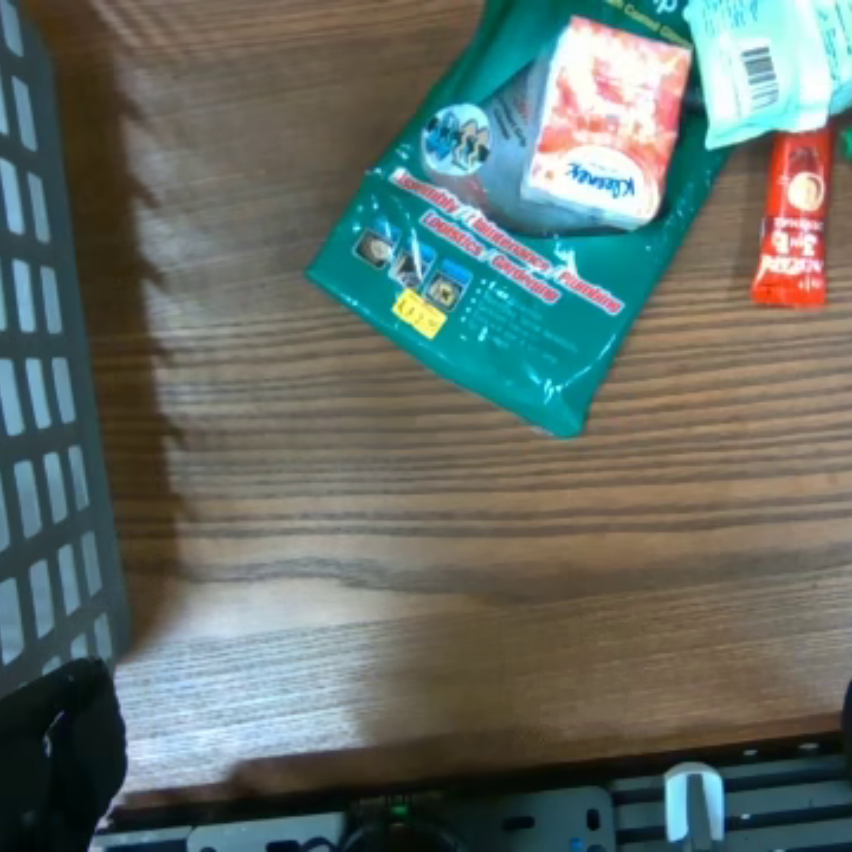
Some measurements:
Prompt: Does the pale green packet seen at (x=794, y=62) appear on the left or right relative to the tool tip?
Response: right

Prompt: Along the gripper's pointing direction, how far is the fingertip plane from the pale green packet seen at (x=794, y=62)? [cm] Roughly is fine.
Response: 27

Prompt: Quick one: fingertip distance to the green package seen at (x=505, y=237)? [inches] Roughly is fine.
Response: 10

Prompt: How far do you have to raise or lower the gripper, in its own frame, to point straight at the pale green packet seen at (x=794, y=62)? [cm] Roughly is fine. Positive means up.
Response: 7

